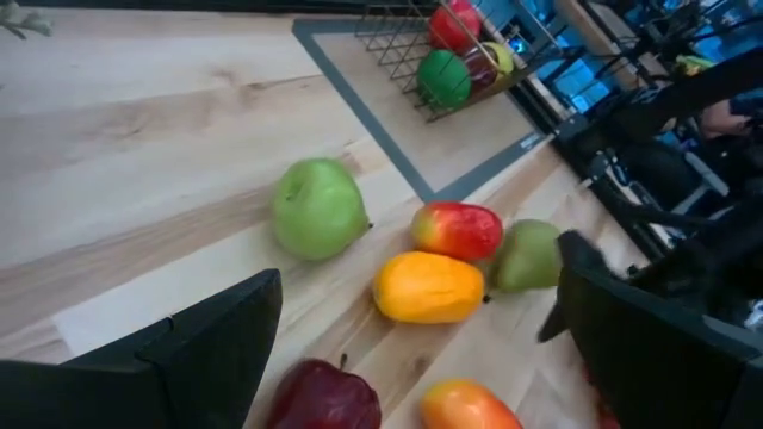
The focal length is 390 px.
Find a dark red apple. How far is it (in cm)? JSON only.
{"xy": [327, 399], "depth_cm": 20.6}
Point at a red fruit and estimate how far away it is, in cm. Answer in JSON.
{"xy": [457, 228], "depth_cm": 35.2}
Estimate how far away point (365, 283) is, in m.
0.33
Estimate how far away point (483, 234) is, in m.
0.36
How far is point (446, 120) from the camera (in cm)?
55.4
